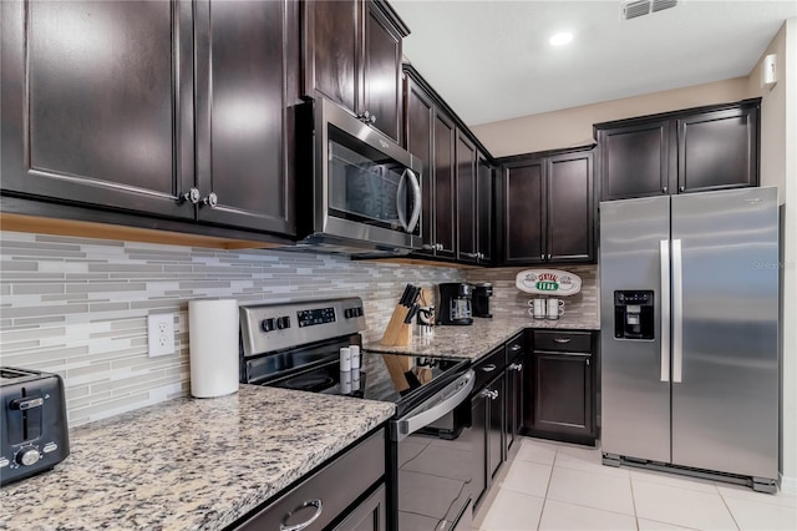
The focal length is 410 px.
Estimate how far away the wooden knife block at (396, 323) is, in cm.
218.9
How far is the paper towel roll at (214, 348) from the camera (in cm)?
123.2
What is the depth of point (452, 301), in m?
3.102
